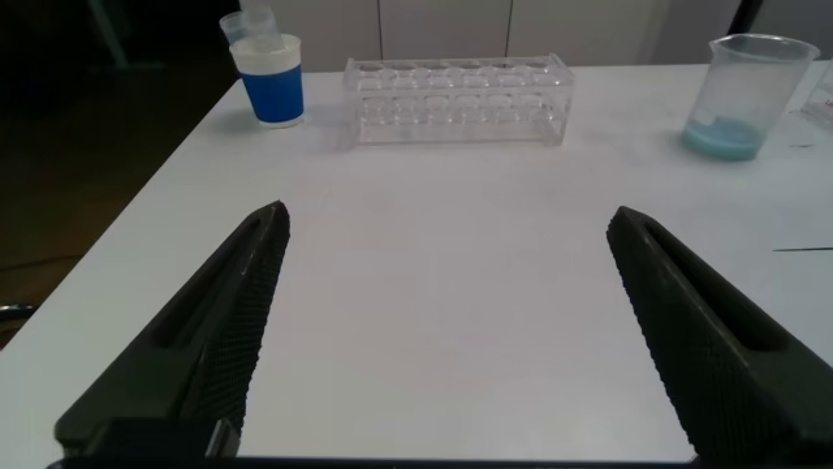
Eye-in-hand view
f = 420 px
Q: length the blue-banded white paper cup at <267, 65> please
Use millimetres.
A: Around 89 millimetres
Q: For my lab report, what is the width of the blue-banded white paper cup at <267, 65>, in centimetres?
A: Around 6.2 centimetres
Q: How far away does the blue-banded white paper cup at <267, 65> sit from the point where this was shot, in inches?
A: Around 17.9 inches
